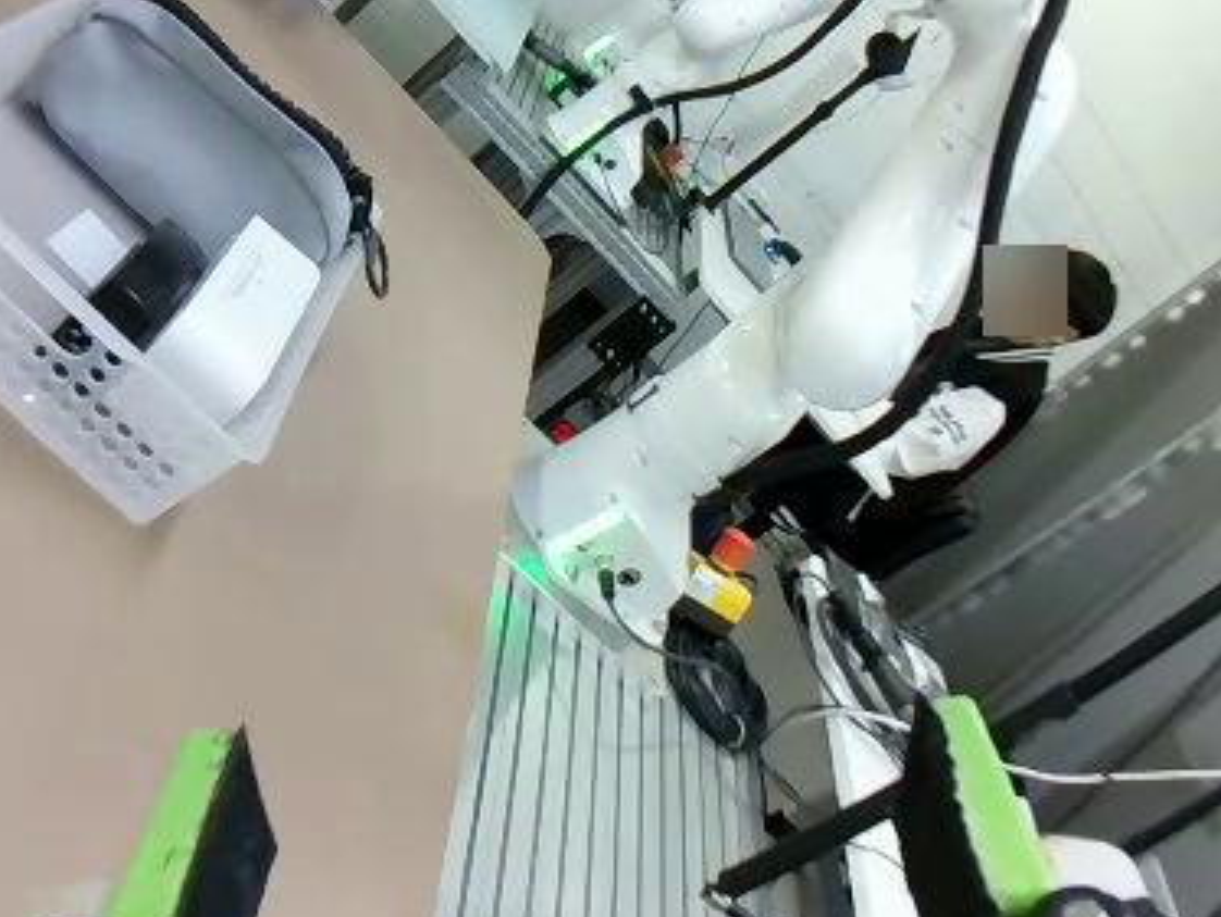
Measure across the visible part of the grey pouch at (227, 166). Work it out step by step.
True size ≈ 18.6 cm
Opposite edges: (74, 31), (331, 258)
Size in pixels = √((331 − 74)² + (258 − 31)²) = 343 px
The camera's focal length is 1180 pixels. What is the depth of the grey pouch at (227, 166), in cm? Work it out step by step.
Distance = focal length × true size / size in pixels = 1180 × 18.6 / 343 = 64.0 cm
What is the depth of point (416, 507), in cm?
68.7
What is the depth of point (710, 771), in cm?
108.3
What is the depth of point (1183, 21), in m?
2.962
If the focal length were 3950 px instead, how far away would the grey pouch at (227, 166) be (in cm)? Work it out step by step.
Distance = focal length × true size / size in pixels = 3950 × 18.6 / 343 = 214.2 cm
